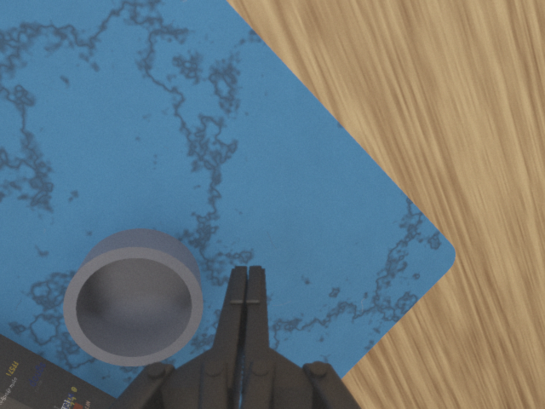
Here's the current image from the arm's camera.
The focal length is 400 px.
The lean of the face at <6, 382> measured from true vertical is 0 deg.
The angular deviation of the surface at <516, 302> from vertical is 90 deg.
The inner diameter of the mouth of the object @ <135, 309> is 1.9 inches.
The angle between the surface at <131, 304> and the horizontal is 0 deg.
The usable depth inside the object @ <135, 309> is 0.9 inches.
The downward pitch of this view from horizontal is 70 deg.
